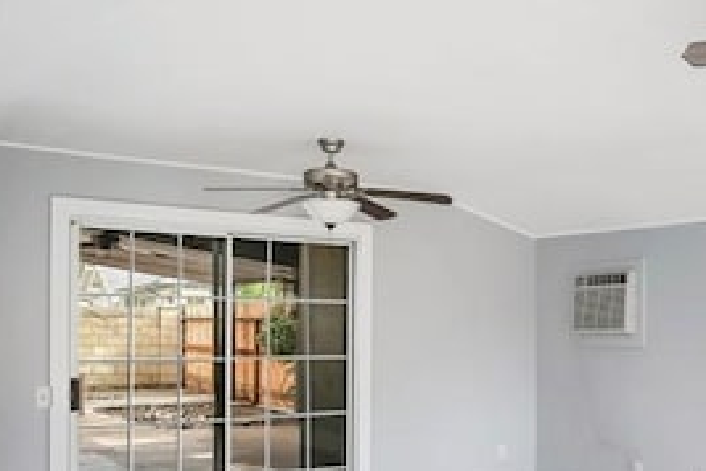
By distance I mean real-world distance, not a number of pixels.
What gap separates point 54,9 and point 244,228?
2.88m

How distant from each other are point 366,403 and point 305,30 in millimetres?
3412

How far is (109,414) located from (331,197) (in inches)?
79.9

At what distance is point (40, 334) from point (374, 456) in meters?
2.22

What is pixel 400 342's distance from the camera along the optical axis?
6.19 m

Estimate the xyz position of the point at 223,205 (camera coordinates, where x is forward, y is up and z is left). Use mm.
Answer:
(5757, 171, 772)

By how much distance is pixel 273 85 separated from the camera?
387 cm

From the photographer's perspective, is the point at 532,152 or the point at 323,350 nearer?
the point at 532,152

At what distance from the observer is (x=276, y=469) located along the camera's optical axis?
19.2ft

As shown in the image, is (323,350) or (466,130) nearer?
(466,130)

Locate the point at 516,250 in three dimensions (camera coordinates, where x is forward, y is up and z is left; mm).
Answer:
(6635, -110, -1285)

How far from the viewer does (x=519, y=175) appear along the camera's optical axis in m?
5.35

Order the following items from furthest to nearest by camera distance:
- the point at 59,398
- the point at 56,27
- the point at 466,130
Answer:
the point at 59,398
the point at 466,130
the point at 56,27

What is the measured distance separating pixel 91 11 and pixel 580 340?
4206mm

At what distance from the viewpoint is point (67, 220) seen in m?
5.36

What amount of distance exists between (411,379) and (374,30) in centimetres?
353

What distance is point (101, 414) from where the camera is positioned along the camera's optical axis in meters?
5.39

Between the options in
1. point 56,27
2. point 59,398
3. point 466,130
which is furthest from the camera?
point 59,398

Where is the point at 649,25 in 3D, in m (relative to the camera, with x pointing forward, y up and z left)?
(2.85, 0.71, -1.00)

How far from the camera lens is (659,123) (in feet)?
12.8

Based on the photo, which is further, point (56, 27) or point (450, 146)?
point (450, 146)

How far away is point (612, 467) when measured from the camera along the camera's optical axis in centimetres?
576

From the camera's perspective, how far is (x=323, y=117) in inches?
171
